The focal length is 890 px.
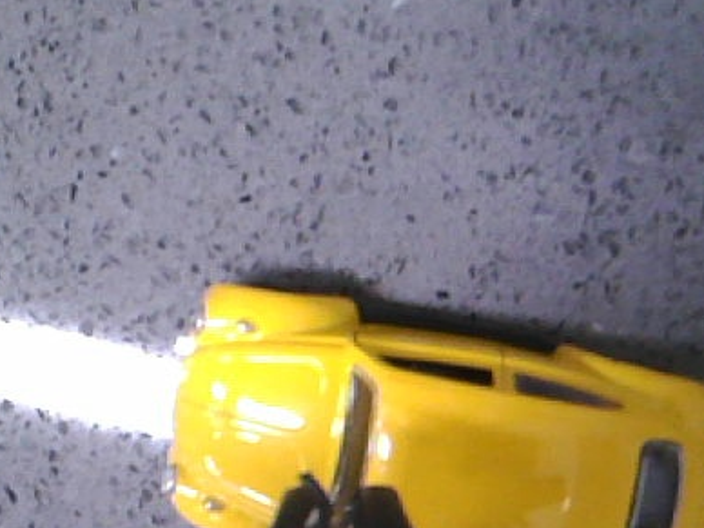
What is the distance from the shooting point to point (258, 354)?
0.16 meters

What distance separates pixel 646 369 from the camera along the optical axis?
0.530 feet

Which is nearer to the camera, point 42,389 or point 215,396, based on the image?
point 215,396

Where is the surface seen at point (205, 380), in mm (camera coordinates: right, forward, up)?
(-27, 161, -21)

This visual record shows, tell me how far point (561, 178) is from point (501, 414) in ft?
0.19

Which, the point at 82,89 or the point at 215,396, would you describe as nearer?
the point at 215,396

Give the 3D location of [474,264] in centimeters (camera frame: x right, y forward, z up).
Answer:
(2.5, 17.9, 0.0)

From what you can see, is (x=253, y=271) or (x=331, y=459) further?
(x=253, y=271)

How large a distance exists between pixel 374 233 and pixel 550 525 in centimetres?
6.8

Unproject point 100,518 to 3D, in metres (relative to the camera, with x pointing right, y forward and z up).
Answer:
(-0.053, 0.186, -0.054)

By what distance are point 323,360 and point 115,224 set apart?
0.195ft

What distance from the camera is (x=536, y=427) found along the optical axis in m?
0.14

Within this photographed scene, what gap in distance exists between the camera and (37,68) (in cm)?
18.5

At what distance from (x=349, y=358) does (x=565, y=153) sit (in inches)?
2.44

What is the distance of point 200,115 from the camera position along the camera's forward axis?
183 millimetres

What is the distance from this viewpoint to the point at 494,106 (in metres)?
0.18

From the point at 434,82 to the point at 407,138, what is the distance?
1.2cm

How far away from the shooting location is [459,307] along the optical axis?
180mm

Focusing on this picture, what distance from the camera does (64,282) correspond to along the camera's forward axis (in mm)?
185

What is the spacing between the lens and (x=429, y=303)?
18.0 centimetres

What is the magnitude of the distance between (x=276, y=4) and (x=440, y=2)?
3.2 cm
